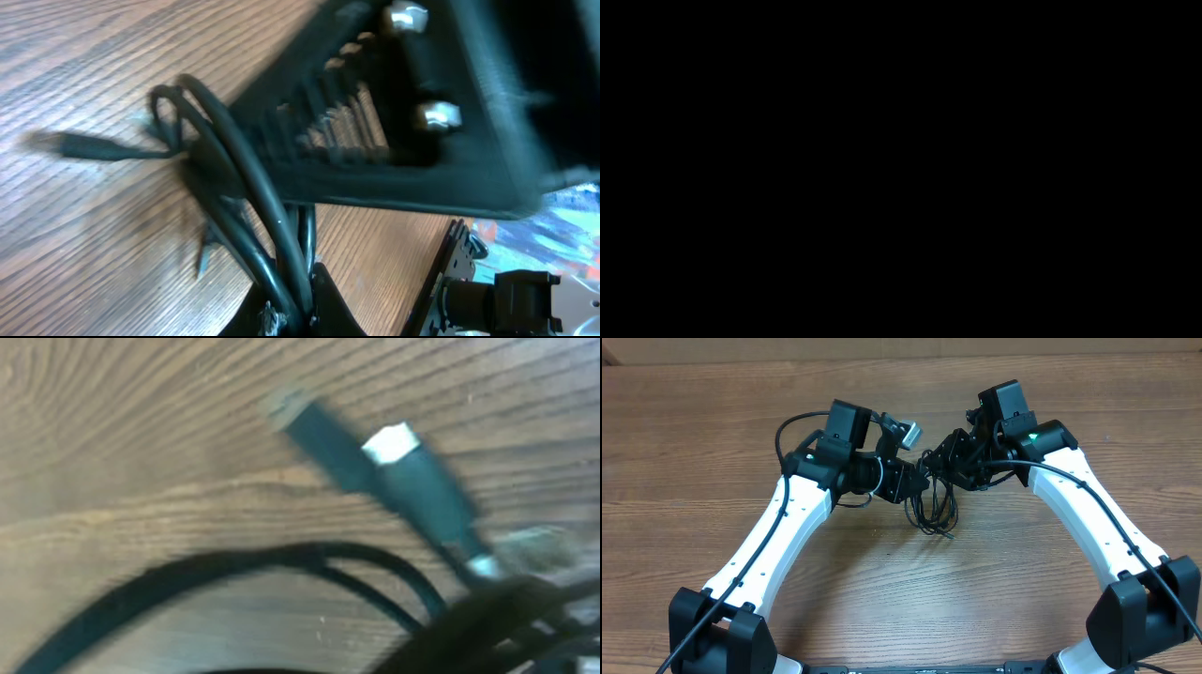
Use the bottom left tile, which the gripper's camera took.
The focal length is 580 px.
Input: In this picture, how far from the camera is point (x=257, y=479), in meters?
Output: Depth: 0.314 meters.
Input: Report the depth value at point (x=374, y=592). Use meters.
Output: 0.291 meters.
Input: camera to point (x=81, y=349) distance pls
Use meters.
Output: 0.371 meters from the camera.
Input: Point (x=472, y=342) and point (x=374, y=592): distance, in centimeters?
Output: The distance is about 12.3 centimeters.
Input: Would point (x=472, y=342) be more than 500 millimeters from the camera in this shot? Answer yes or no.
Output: no
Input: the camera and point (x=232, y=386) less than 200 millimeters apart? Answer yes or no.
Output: no
